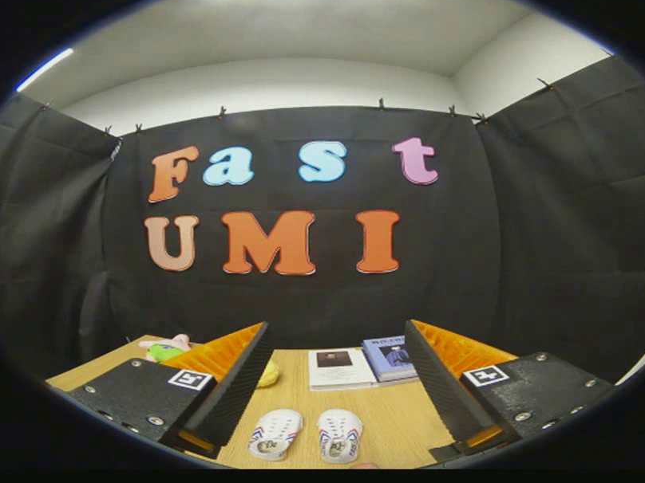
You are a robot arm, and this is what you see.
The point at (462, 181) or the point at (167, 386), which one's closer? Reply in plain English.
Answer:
The point at (167, 386) is closest.
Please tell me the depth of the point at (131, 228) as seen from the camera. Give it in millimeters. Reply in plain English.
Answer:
1020 millimeters or so.
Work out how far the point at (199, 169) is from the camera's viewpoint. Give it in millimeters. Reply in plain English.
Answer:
I'd estimate 1042 millimeters.
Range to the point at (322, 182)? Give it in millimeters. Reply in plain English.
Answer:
1029 millimeters from the camera.
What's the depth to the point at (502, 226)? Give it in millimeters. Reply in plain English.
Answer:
The point at (502, 226) sits about 995 millimeters away.
